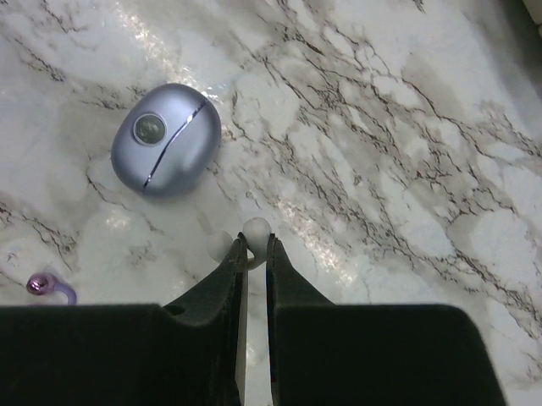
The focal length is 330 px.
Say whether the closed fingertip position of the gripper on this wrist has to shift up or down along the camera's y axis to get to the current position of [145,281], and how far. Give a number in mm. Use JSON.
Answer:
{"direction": "down", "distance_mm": 26}

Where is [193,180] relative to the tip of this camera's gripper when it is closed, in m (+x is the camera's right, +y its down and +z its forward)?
(-0.037, -0.033, 0.032)

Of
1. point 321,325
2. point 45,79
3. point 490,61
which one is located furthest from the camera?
point 490,61

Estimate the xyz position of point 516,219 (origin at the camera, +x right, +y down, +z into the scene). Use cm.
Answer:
(17.3, 1.0, 23.4)

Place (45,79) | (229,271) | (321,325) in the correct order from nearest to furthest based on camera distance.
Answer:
(321,325)
(229,271)
(45,79)

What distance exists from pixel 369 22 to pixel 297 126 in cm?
8.1

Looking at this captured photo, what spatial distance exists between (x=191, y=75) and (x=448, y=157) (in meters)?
0.174

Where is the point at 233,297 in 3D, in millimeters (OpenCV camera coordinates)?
(-11, 25, 91)

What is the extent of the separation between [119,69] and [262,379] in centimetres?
20.8

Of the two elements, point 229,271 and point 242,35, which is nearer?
point 229,271

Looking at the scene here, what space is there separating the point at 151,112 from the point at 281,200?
0.294 ft

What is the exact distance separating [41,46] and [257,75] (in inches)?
4.73

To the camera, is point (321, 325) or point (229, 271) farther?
point (229, 271)

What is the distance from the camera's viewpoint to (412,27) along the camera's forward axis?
0.698 feet

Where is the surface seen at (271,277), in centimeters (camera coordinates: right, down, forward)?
(-0.1, 2.2, 10.1)

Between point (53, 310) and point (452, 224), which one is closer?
point (53, 310)

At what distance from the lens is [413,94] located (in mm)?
216

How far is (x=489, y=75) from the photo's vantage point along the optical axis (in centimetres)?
22.3

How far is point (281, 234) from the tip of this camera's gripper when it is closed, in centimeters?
6.1

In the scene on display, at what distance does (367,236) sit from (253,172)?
85 mm

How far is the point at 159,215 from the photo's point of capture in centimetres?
19.7

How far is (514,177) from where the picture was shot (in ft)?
0.759

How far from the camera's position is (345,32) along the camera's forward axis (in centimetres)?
20.6

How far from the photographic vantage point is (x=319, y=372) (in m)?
0.030

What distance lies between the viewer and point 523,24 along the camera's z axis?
0.224 metres

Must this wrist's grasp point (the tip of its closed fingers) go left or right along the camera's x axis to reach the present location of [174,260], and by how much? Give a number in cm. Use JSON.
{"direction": "left", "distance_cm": 5.4}

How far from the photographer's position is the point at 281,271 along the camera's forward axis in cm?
10.5
